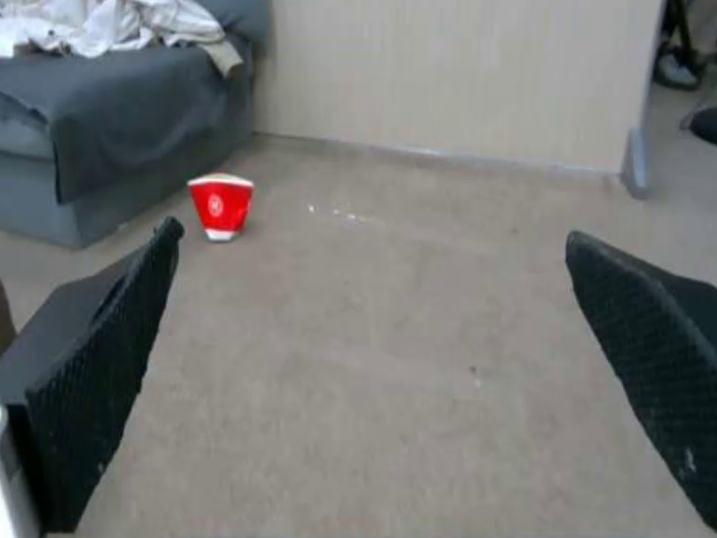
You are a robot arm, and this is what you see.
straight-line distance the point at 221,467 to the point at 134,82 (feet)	2.5
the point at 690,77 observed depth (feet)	6.7
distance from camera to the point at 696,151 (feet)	4.8
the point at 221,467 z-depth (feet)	1.9
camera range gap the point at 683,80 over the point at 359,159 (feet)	2.0
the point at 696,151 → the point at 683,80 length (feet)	2.6
